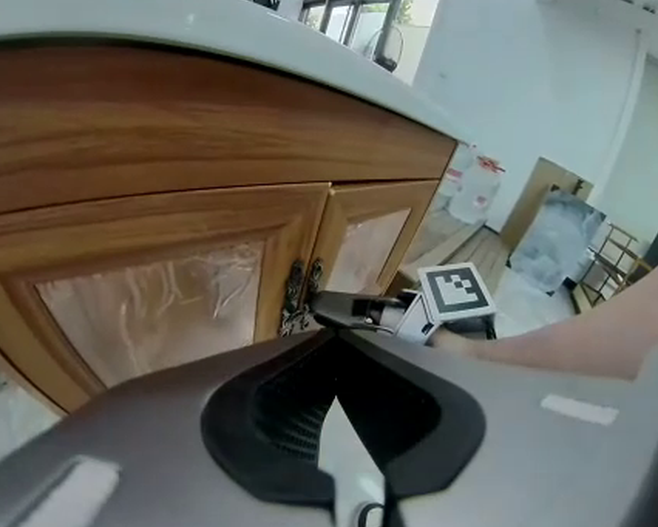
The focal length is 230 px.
> nearer the camera? the spot at (x=499, y=153) or the spot at (x=485, y=274)
Tell me briefly.
Pretty sure it's the spot at (x=485, y=274).
> Need depth of the spot at (x=133, y=178) from the camera. Roughly is fine. Tell me briefly.
Roughly 9 centimeters from the viewpoint.
> What's the distance between the spot at (x=382, y=215) and the spot at (x=133, y=178)? Roughly is fine. Tell me briefly.
I get 27 centimeters.
> For this image, is the camera closer to the spot at (x=365, y=71) or not, when compared with the spot at (x=230, y=65)?
no
> Which object has the greater depth, the spot at (x=382, y=215) or the spot at (x=417, y=210)? Tell me briefly.
The spot at (x=417, y=210) is deeper.
> I need the actual distance from the spot at (x=365, y=71) to the spot at (x=499, y=153), not the on-screen one. Roughly is fine. Tell me briefly.
267 centimeters
